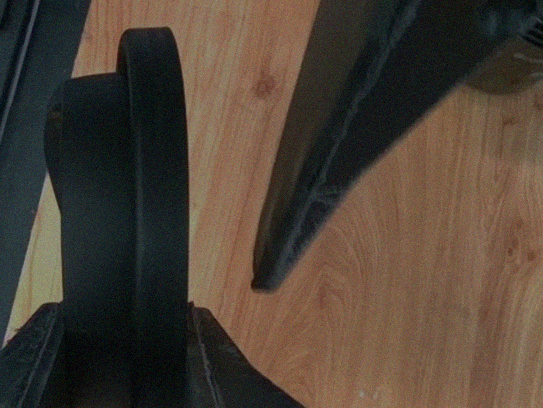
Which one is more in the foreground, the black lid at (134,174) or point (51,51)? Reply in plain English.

Pretty sure it's the black lid at (134,174).

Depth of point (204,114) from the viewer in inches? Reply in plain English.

Its depth is about 17.6 inches.

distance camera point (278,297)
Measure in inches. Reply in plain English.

I'd say 16.9 inches.

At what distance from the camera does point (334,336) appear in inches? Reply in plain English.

Estimated at 16.8 inches.

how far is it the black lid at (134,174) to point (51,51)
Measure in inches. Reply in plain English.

I get 14.2 inches.

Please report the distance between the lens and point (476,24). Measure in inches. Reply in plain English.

3.9 inches, roughly.

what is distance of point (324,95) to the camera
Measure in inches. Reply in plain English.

Somewhere near 4.8 inches.

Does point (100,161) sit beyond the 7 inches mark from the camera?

No

